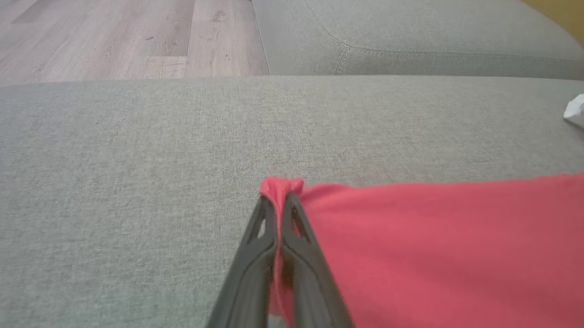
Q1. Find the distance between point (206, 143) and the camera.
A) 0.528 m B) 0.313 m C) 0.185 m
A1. C)

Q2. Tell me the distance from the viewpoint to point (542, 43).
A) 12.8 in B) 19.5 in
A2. B)

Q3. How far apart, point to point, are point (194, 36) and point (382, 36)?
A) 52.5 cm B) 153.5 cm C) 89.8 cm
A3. C)

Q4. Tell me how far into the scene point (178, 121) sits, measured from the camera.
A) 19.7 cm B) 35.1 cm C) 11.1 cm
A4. A)

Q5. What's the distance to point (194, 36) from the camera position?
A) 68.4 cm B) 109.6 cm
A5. B)

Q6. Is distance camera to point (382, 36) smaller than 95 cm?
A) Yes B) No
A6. A)

